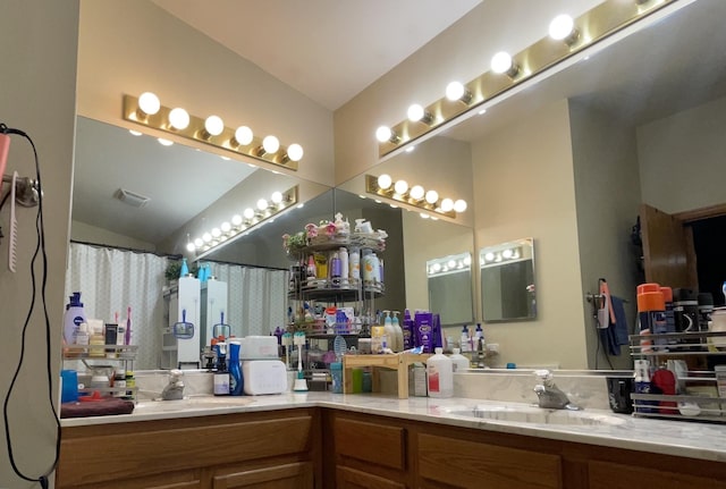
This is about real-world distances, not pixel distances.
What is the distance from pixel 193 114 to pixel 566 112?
1.71 m

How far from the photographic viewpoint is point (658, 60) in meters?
1.80

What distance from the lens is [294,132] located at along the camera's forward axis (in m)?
3.13

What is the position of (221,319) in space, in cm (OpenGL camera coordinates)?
(-67, -35, -268)

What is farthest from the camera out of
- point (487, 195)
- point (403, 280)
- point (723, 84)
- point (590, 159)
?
point (403, 280)

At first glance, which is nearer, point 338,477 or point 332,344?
point 338,477

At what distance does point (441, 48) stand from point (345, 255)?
1.10 m

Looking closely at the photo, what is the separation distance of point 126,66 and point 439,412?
2.02 meters

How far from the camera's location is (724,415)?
52.4 inches

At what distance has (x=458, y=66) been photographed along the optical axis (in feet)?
8.39

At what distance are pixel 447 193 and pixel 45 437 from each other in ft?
5.71

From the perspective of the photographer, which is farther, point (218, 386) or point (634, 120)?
point (218, 386)

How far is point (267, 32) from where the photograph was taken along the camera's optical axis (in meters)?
2.82

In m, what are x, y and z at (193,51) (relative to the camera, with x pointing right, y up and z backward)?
(-0.84, 0.95, -2.79)

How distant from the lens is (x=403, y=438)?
171 cm

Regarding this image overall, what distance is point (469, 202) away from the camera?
2.35m

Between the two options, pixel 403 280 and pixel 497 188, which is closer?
pixel 497 188

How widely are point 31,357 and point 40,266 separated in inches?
8.8

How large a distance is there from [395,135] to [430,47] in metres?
0.45

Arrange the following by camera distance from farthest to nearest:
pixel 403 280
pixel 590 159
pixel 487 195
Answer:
pixel 403 280 → pixel 487 195 → pixel 590 159

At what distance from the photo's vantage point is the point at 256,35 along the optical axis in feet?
9.35

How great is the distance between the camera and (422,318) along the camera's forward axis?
2.41m

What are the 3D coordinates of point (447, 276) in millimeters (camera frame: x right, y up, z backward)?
(365, -137, -2441)
